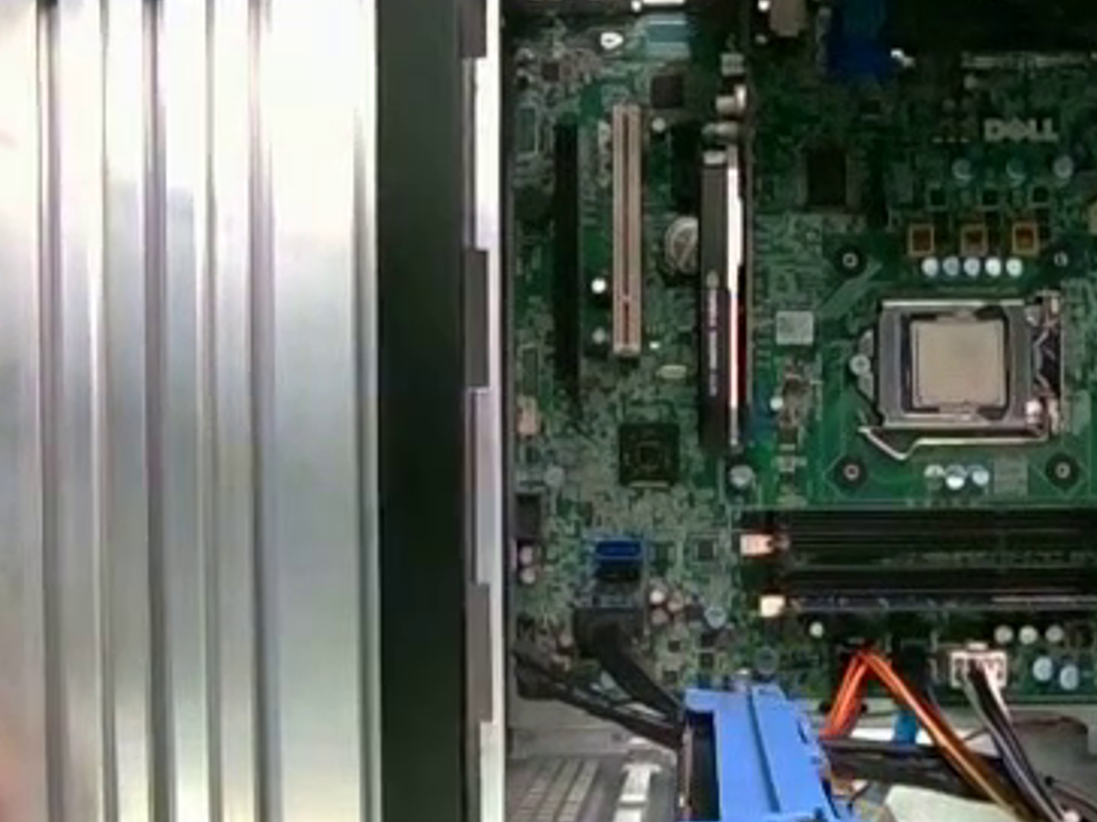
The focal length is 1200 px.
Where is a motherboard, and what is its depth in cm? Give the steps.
Location: (856, 333)
Endpoints: (846, 661), (863, 75)
Size in pixels = √((863 − 846)² + (661 − 75)²) = 586 px
Actual size ≈ 20.7 cm
Distance from the camera = focal length × actual size / size in pixels = 1200 × 20.7 / 586 = 42.4 cm
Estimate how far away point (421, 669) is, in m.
0.27
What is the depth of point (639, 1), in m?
0.42
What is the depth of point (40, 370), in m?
0.44
